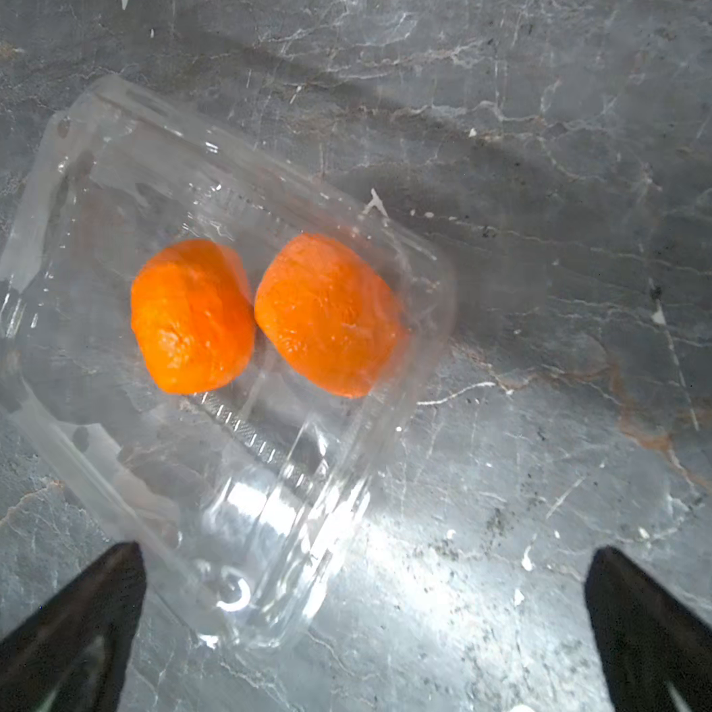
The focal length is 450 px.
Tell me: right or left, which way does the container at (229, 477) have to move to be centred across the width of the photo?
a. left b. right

b

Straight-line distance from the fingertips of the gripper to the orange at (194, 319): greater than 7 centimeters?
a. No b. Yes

b

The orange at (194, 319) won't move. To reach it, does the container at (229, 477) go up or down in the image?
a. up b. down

a

